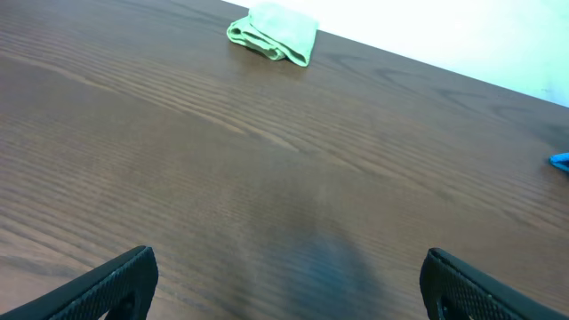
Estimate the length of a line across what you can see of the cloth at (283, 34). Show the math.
Physical size ≈ 11.8 cm
Edge pixels: (241, 18), (312, 46)
Size in pixels = sqrt((312 - 241)^2 + (46 - 18)^2) = 76 px
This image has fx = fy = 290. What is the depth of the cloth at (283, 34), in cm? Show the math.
Distance = focal length * physical size / size in pixels = 290 * 11.8 / 76 = 45.0 cm
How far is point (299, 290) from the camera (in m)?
0.220
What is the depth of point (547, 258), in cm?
28.7
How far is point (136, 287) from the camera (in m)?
0.084
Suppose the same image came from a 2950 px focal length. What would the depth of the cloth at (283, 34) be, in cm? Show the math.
Distance = focal length * physical size / size in pixels = 2950 * 11.8 / 76 = 458.0 cm
